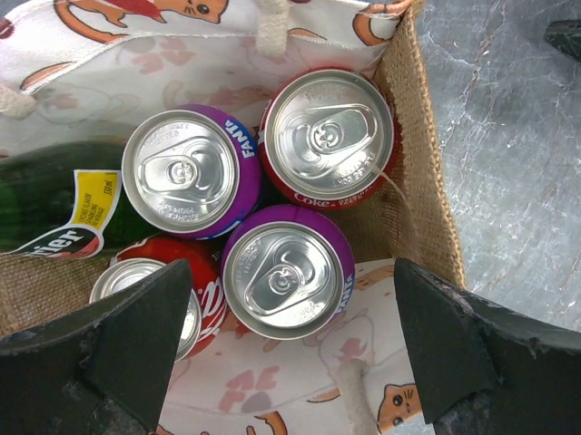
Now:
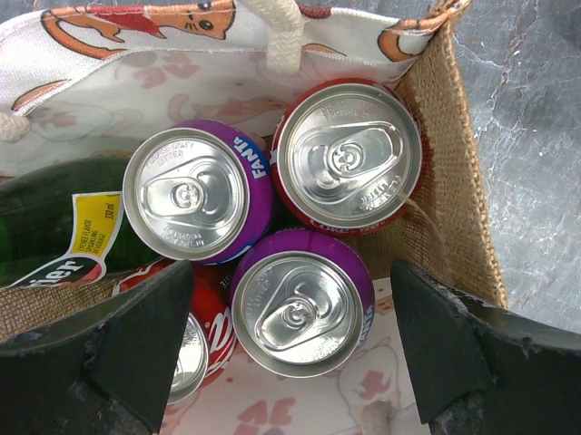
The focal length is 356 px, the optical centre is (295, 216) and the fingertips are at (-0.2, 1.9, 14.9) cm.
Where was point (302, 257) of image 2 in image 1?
[288, 228]
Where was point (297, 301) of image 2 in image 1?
[283, 268]
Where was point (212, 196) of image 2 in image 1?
[205, 173]
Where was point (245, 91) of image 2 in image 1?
[235, 79]
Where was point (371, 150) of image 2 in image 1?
[349, 129]
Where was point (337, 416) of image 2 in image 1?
[317, 377]
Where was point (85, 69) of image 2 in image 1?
[90, 52]
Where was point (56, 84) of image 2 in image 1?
[62, 66]
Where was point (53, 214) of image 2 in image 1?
[51, 188]
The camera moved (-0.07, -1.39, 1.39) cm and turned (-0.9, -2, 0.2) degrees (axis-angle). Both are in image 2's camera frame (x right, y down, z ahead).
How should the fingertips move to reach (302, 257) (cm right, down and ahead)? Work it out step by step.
In image 1: (288, 228)
Lens distortion: small
Without the rotation = (288, 228) rotated by (0.9, 2, -0.2) degrees = (300, 222)
Disparity in y = 222 − 257 = -35 px
Pixels from centre = 222 − 216 = 6 px
Depth = (focal length × move down − pixels from centre × move ahead) / disparity = (356 × (-1.39) − 6 × 1.39) / (-35) = (-494.84 − 8.34) / (-35) = -503.18 / (-35) = 14.4 cm
Right of the camera = (x − centre x) × depth / focal length = (302 − 295) × 14.4 / 356 = 0.3 cm
Down from the camera = (y − centre y) × depth / focal length = (257 − 216) × 14.4 / 356 = 1.7 cm
From the fingertips = (right, down, depth) − fingertips = (0.3, 1.7, 14.4) − (-0.2, 1.9, 14.9) = (0.5, -0.2, -0.5) cm
Between the fingers? yes
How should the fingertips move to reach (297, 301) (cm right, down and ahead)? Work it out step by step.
In image 1: (283, 268)
Lens distortion: small
Without the rotation = (283, 268) rotated by (0.9, 2, -0.2) degrees = (296, 262)
Disparity in y = 262 − 301 = -39 px
Pixels from centre = 262 − 216 = 46 px
Depth = (focal length × move down − pixels from centre × move ahead) / disparity = (356 × (-1.39) − 46 × 1.39) / (-39) = (-494.84 − 63.94) / (-39) = -558.78 / (-39) = 14.3 cm
Right of the camera = (x − centre x) × depth / focal length = (297 − 295) × 14.3 / 356 = 0.1 cm
Down from the camera = (y − centre y) × depth / focal length = (301 − 216) × 14.3 / 356 = 3.4 cm
From the fingertips = (right, down, depth) − fingertips = (0.1, 3.4, 14.3) − (-0.2, 1.9, 14.9) = (0.3, 1.5, -0.6) cm
Between the fingers? yes
